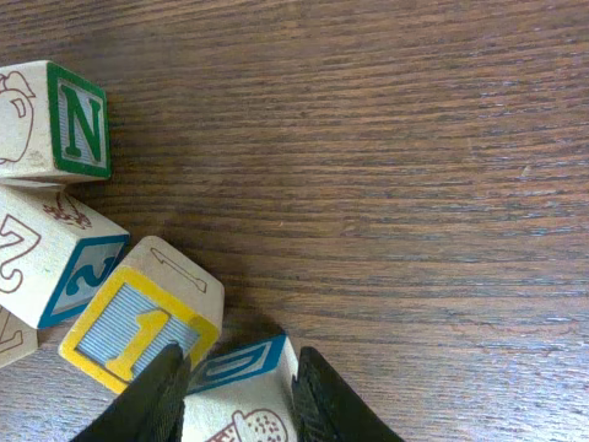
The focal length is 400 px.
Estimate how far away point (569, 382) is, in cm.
10.6
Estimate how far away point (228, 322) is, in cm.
12.6
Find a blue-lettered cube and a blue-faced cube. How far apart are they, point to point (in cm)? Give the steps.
Blue-lettered cube: at (43, 247), depth ≈ 10.5 cm
Blue-faced cube: at (239, 399), depth ≈ 9.3 cm
Difference in the image plane ≈ 6.3 cm
Depth difference = 10.5 − 9.3 = 1.2 cm
Distance = √(difference in the image plane² + depth difference²) = √(6.3² + 1.2²) = 6.4 cm
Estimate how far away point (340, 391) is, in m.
0.070
